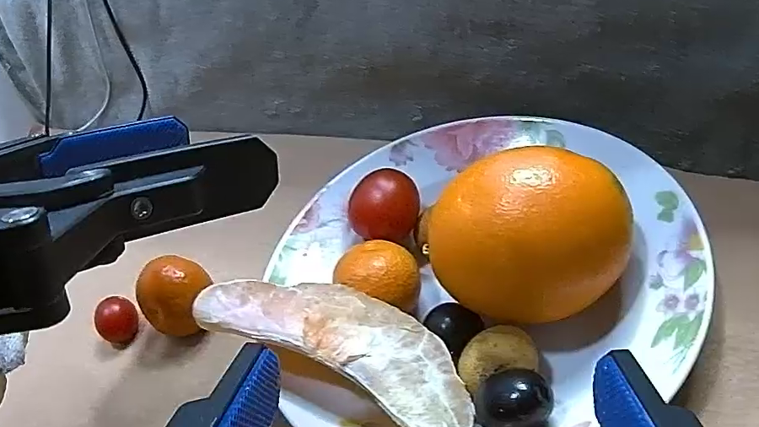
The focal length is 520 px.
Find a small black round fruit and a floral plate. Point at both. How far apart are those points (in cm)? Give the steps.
Small black round fruit: pixel (515, 400), depth ≈ 15.0 cm
Floral plate: pixel (656, 312), depth ≈ 17.2 cm
Difference across the image ≈ 5.9 cm
Depth difference = 17.2 − 15.0 = 2.2 cm
Total distance = √(difference across the image² + depth difference²) = √(5.9² + 2.2²) = 6.3 cm
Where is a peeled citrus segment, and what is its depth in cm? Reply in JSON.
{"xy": [342, 327], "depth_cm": 17.2}
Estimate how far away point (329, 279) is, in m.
0.226
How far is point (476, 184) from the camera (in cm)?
17.9
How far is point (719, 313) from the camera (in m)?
0.187
